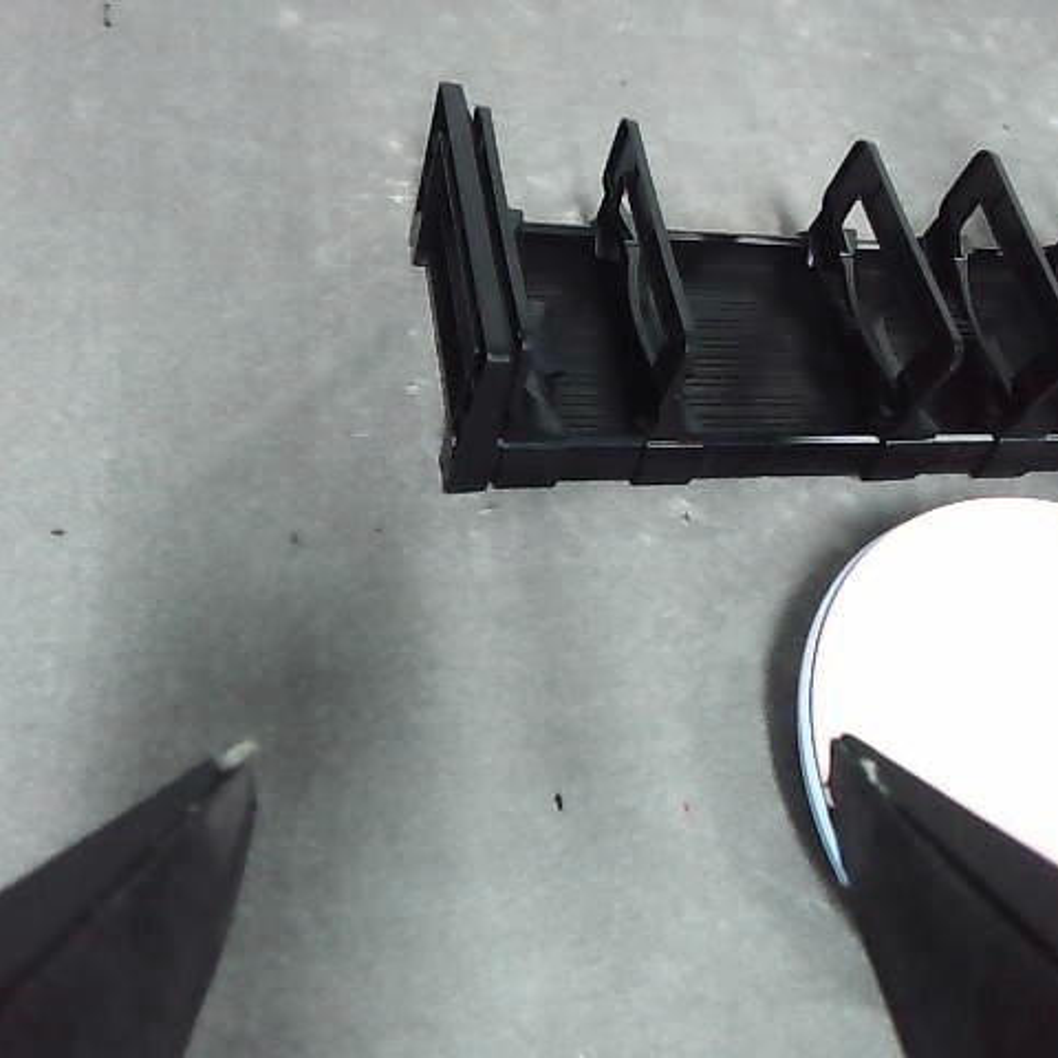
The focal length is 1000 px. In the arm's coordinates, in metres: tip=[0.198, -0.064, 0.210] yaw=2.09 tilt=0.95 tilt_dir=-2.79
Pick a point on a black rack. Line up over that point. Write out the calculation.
Black rack: at (622, 347)
Going straight down, the gripper lands at: (394, 997)
Offset right in the image ~ 0.069 m
Offset up in the image ~ 0.234 m
Image right, in the arm's axes = (cos(yaw), sin(yaw)) = (cos(2.09), sin(2.09)) = (-0.496, 0.868)
Image up, in the arm's axes = (-sin(yaw), cos(yaw)) = (-0.868, -0.496)
Move = offset right * image right + offset up * image up = 0.069 * (-0.496, 0.868) + 0.234 * (-0.868, -0.496) = (-0.237, -0.056) m
Goal = tip + move = (0.198, -0.064) + (-0.237, -0.056) = (-0.039, -0.120) m
Length of the move = sqrt((-0.237)**2 + (-0.056)**2) = 0.244 m
Lined up before moving (within 0.02 m)? 0.244 >= 0.02, so no
